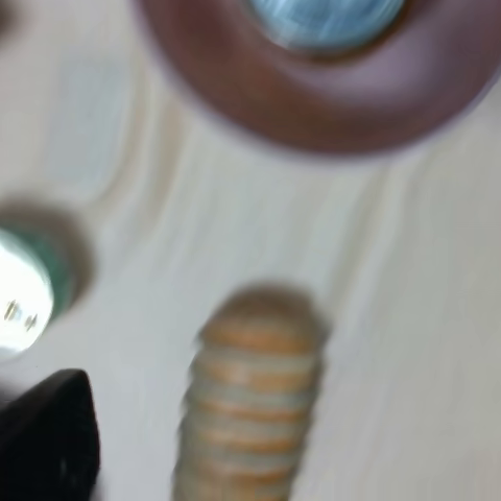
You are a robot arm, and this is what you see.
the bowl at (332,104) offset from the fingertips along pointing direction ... 208 millimetres
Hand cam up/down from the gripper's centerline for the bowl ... up
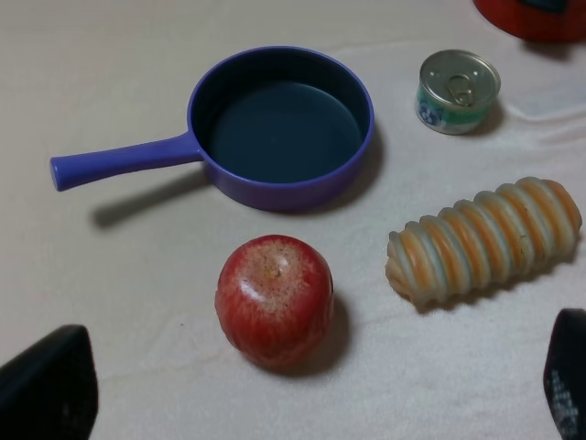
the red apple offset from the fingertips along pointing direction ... 171 millimetres
